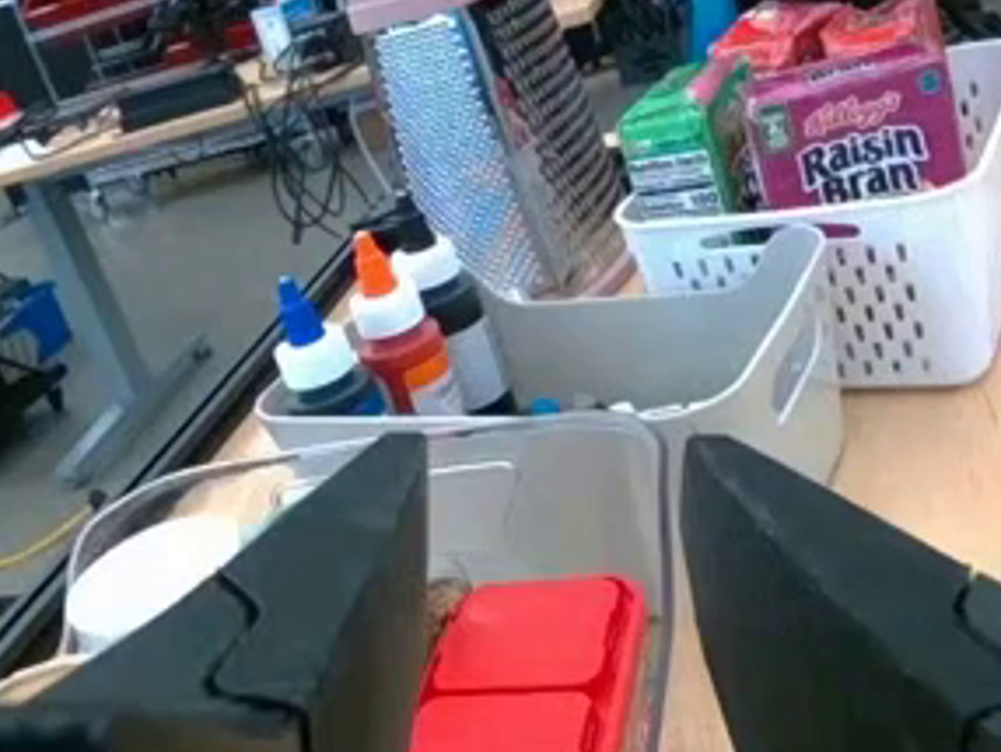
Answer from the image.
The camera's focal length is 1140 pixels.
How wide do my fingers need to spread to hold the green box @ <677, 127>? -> My estimate is 2.0 inches.
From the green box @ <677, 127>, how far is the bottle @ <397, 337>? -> It comes to 5.5 inches.
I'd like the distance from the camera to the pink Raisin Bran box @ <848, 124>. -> Roughly 17.1 inches.
